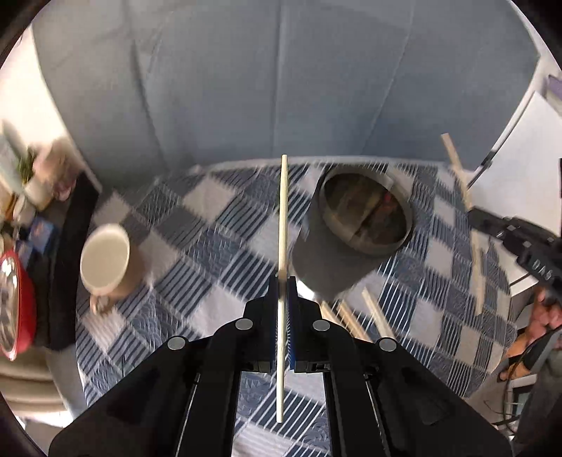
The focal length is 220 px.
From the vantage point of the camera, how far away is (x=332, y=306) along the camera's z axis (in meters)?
0.292

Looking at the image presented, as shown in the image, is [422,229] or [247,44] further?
[422,229]

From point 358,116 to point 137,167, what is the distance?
427mm

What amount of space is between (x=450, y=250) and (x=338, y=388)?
1.558 ft

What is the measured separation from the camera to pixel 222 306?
0.278m

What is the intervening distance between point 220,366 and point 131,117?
0.363 meters

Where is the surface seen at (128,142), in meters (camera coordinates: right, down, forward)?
(-0.262, -0.150, 0.287)

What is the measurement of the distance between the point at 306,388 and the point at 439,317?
26.6cm

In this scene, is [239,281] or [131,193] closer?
[239,281]

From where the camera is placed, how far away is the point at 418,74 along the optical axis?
0.252 metres

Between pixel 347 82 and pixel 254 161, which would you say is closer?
pixel 347 82

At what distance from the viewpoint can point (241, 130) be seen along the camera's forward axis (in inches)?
13.22

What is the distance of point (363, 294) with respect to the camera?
1.003ft

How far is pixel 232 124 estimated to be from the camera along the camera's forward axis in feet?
1.047

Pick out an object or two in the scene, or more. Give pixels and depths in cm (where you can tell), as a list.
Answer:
- round metal tin (365,214)
- white board (520,147)
- beige cup (105,260): 24.3 cm
- red-rimmed bowl (14,298)
- checked tablecloth (211,246): 32.0 cm
- pale wooden chopstick (283,210)

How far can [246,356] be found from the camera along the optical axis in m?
0.067

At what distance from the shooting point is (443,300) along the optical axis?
12.02 inches

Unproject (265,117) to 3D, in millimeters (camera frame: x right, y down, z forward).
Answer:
(-24, -181, 320)
